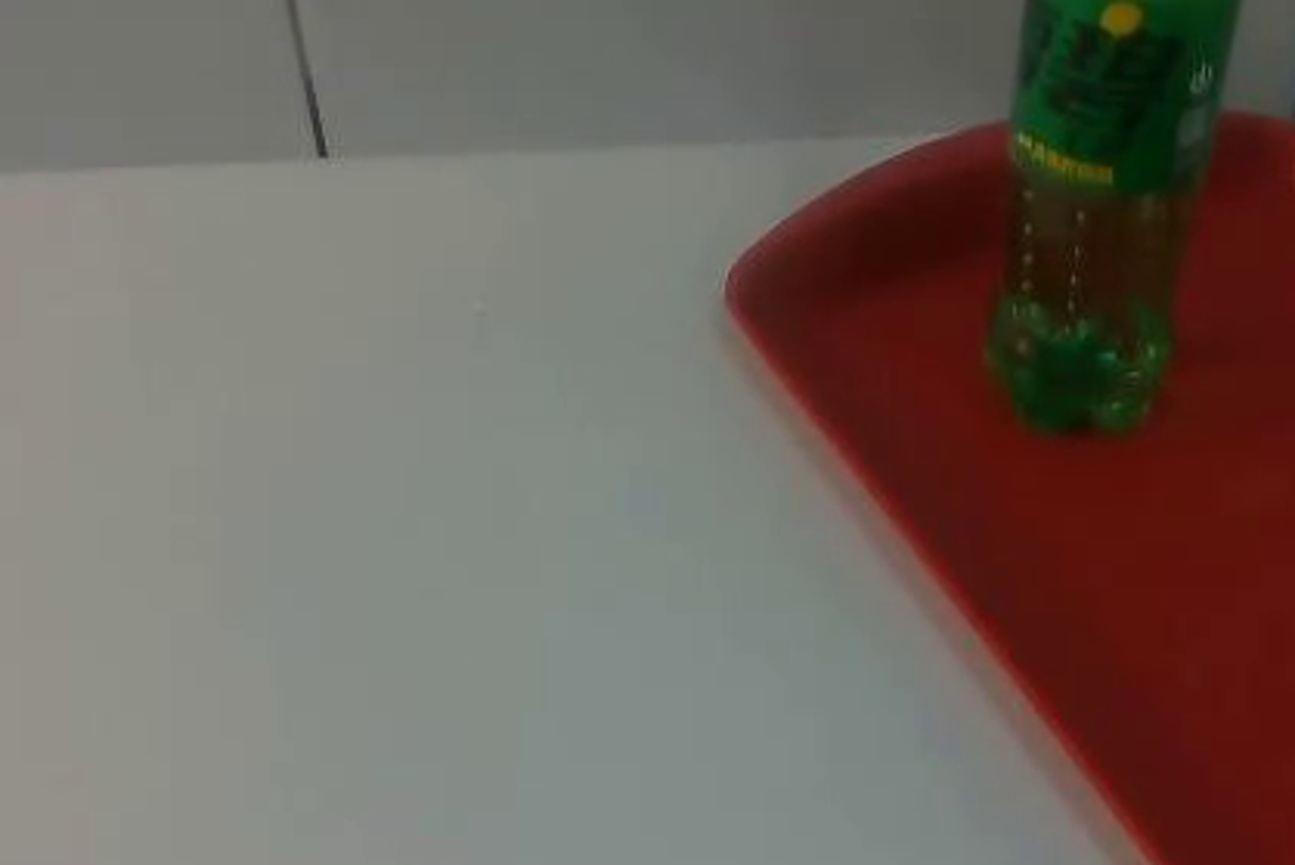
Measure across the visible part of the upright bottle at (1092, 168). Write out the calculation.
Physical size ≈ 5.6 cm
Edge pixels: (1014, 159), (1202, 183)
Size in the image = √((1202 - 1014)² + (183 - 159)²) = 190 px
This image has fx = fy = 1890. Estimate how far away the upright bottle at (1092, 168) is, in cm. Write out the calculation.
Distance from the camera = focal length · physical size / size in the image = 1890 · 5.6 / 190 = 55.7 cm
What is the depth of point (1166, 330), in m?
0.62
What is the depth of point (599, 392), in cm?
64.9
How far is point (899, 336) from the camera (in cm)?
67.0
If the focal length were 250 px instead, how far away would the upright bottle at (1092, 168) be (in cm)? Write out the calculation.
Distance from the camera = focal length · physical size / size in the image = 250 · 5.6 / 190 = 7.4 cm
